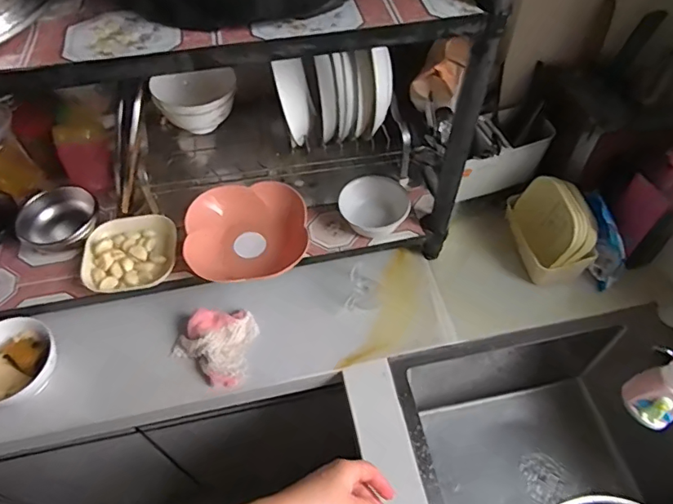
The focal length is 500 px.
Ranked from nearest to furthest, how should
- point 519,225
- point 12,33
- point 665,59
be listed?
point 12,33
point 665,59
point 519,225

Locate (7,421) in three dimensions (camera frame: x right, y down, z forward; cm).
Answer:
(-48.1, 24.7, 74.6)

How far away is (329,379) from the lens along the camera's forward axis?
2.569ft

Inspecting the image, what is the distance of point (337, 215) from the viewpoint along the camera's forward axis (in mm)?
825

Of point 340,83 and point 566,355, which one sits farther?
point 566,355

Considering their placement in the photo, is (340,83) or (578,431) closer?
(340,83)

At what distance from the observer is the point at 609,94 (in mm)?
782

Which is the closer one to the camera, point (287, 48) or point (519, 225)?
point (287, 48)

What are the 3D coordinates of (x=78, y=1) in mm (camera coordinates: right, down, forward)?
(-273, -267, 519)

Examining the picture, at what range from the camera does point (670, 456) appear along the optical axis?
80.2 cm

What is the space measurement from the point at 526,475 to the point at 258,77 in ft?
2.78

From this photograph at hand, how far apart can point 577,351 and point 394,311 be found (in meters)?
0.37

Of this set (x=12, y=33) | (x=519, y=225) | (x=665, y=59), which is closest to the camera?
(x=12, y=33)

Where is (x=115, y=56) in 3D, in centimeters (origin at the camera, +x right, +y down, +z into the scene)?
(-20.6, -18.3, 45.9)

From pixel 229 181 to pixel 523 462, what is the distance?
699 millimetres

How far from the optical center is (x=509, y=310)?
0.88 metres

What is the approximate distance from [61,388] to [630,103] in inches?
38.11

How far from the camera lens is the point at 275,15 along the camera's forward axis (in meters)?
0.48

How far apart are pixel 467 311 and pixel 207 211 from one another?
505mm

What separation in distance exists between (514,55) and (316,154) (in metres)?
0.37

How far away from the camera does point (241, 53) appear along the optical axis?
47.3cm

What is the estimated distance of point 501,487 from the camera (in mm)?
878

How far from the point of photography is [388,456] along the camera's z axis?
2.279 feet
